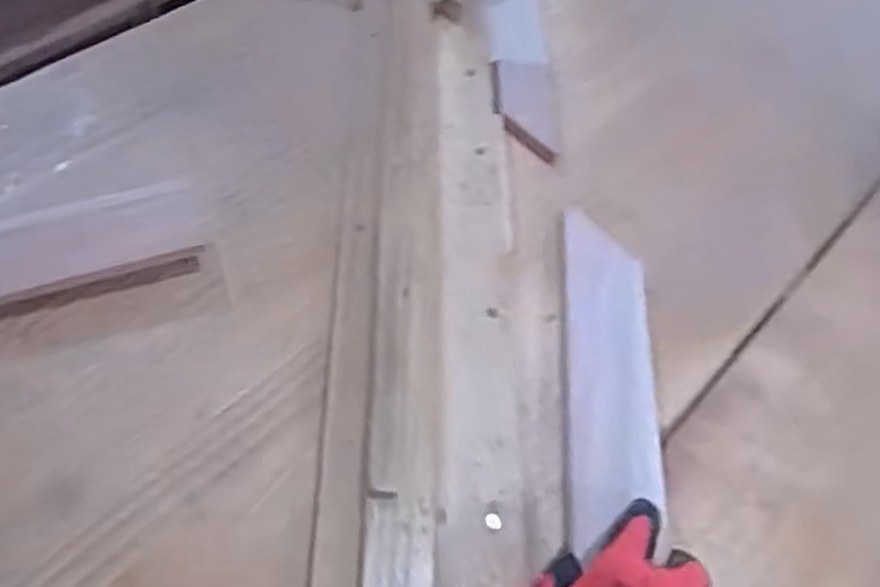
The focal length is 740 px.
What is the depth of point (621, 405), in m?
0.55
